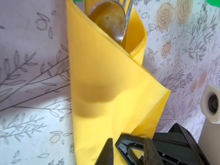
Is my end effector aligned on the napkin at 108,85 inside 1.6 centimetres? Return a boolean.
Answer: False
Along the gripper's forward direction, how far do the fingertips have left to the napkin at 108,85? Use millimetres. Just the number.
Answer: 24
